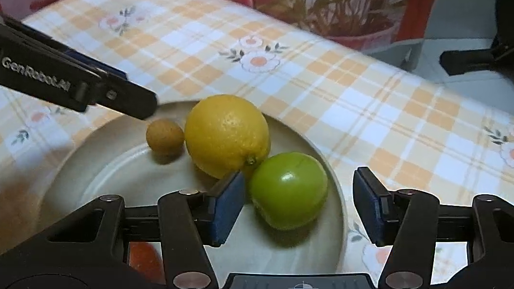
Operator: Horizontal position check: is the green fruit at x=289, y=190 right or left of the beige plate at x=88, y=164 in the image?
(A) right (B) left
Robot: A
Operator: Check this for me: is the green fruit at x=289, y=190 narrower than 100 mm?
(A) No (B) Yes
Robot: B
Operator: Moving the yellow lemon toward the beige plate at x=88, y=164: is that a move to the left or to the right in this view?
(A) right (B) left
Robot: B
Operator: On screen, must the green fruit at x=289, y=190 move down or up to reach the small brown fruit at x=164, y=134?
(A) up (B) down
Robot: A
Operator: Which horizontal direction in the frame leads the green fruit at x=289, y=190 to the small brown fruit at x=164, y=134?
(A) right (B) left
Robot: B
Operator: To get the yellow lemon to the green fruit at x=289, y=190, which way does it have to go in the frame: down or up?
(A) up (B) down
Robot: B
